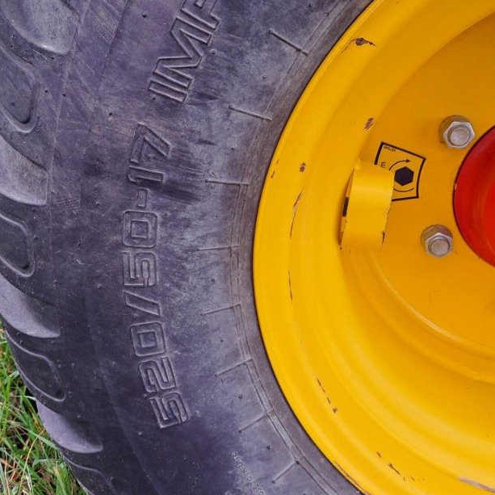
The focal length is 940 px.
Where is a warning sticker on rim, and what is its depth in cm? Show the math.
Pixel: (401, 169)
Edges: (387, 141), (416, 198)
Span in pixels = √((416 - 387)² + (198 - 141)²) = 64 px
True span ≈ 6.0 cm
Distance from the camera = focal length · true span / span in pixels = 940 · 6.0 / 64 = 88.1 cm
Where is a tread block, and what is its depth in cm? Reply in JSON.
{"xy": [32, 2], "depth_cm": 74.1}
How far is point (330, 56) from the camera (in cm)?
73.2
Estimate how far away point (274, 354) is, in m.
0.826
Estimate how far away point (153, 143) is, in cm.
73.1
